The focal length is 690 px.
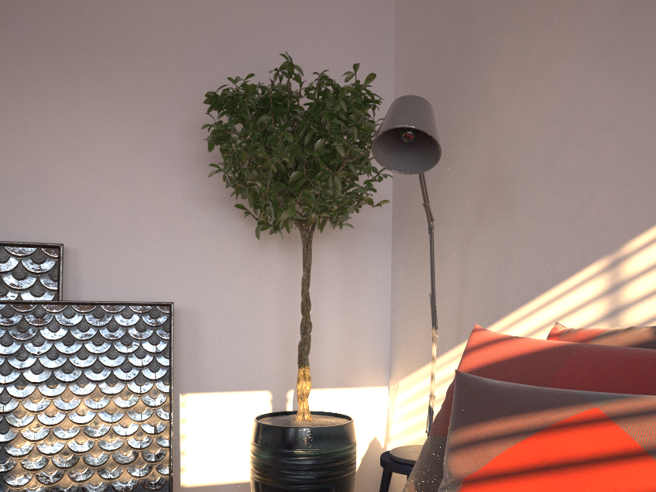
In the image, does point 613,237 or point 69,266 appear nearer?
point 613,237

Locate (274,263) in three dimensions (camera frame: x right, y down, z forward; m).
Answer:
(-0.25, 0.08, 3.17)

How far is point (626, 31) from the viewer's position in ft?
6.49

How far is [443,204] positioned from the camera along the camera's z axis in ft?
9.58

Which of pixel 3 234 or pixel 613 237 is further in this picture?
pixel 3 234

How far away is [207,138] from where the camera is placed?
111 inches

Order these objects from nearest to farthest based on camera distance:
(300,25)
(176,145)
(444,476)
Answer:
1. (444,476)
2. (176,145)
3. (300,25)

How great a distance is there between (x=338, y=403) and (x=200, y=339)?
2.39 ft

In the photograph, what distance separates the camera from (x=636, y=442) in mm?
1009

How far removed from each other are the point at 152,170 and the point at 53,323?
772mm

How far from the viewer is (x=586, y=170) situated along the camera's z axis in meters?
2.10

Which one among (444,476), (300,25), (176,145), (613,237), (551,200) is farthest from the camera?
(300,25)

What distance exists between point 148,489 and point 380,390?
3.90ft

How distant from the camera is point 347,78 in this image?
106 inches

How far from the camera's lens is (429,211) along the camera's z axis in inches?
93.1

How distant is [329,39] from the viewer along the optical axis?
11.0 ft

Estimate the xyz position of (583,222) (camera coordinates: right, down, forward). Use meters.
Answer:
(0.79, -0.07, 2.10)

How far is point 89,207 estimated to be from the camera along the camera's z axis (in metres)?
2.91

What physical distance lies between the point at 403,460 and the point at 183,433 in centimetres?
113

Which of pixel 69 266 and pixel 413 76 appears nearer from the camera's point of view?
pixel 69 266

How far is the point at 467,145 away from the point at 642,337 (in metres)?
1.40

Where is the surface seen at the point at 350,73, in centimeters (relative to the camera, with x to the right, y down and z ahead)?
(9, -66, 270)

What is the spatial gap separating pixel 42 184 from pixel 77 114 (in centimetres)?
33
